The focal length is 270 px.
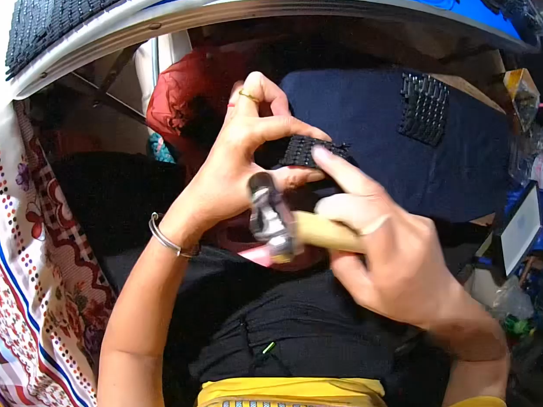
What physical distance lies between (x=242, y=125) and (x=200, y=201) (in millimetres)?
68

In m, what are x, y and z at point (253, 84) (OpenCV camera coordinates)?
(-0.017, -0.094, 0.198)

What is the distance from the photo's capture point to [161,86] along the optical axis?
507 millimetres

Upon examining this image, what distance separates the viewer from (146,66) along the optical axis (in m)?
0.653

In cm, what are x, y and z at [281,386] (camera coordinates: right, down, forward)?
(0.5, 21.2, 26.0)

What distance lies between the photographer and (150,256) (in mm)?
230

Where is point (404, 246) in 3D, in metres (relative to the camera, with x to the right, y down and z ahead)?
(0.078, 0.025, 0.143)

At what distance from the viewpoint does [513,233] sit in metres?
0.601

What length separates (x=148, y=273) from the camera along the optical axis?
0.229 meters

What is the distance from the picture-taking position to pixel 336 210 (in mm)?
160

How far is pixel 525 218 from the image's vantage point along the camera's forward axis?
61.5cm

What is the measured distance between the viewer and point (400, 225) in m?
0.148

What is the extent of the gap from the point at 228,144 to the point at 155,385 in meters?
0.276

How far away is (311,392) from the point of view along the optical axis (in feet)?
0.821
